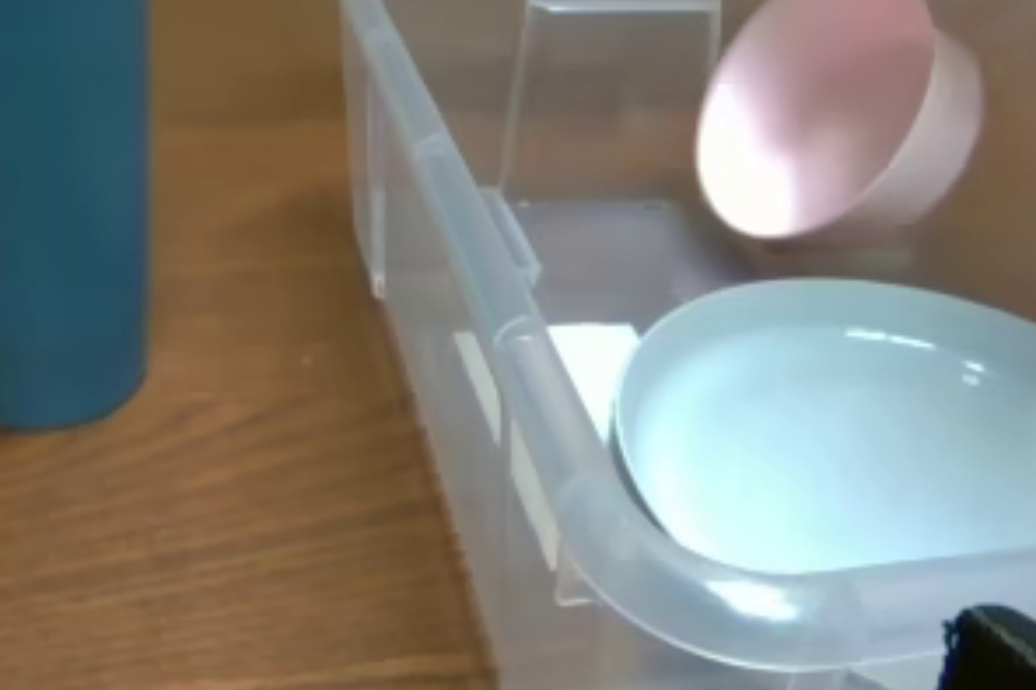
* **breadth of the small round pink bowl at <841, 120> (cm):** 11
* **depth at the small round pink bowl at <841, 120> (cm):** 46
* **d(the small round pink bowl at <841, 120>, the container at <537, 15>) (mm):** 132
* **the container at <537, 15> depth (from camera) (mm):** 488
